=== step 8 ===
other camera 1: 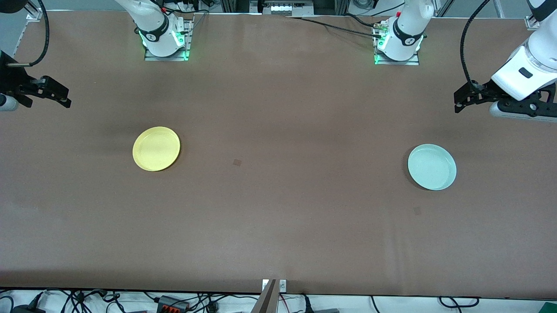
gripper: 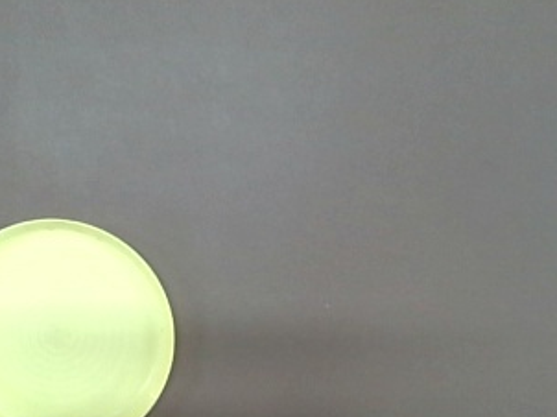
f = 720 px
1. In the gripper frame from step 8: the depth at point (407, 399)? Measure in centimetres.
58.4
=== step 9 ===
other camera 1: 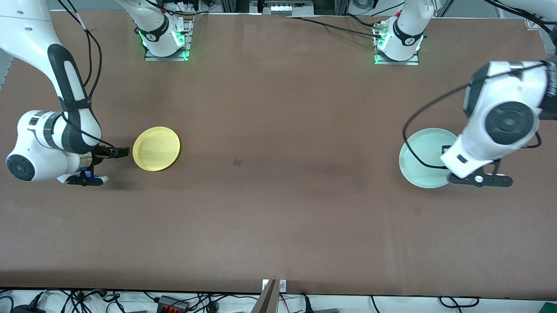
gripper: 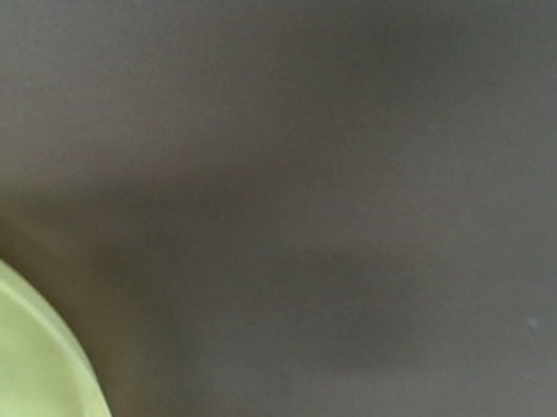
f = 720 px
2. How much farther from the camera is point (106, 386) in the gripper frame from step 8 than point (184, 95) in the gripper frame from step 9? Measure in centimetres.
36.9
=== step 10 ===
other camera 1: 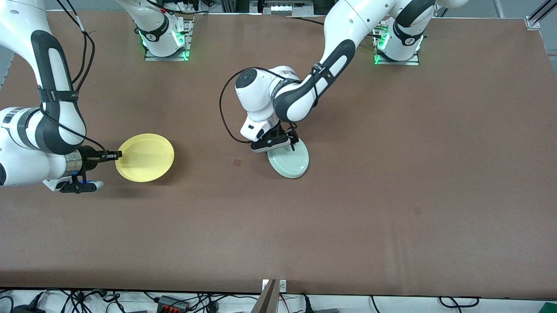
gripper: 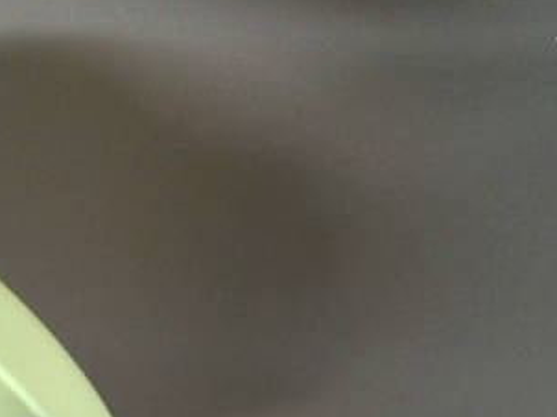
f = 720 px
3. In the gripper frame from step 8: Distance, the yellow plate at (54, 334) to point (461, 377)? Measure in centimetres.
33.1
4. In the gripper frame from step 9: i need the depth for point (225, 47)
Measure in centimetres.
17.1
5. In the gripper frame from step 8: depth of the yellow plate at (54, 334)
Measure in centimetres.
53.9
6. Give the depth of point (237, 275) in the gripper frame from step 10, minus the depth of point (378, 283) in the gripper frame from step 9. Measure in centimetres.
8.4
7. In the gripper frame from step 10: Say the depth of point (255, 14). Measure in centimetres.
24.7
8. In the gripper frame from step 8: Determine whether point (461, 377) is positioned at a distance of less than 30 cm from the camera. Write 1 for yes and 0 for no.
0
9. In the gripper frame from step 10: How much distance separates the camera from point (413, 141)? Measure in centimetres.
26.2
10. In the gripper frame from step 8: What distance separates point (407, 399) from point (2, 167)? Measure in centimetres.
37.1
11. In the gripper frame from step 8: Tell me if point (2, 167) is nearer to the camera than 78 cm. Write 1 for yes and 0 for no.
1
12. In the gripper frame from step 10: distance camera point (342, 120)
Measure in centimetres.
26.0
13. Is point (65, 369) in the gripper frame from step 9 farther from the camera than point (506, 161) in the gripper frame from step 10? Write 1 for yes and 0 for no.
0
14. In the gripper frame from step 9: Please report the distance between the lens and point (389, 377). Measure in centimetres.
22.2
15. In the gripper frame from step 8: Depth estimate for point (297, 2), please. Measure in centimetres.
56.7
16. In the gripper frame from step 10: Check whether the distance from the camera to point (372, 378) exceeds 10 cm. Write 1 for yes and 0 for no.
1
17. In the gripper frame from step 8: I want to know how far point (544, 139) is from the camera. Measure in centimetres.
59.7
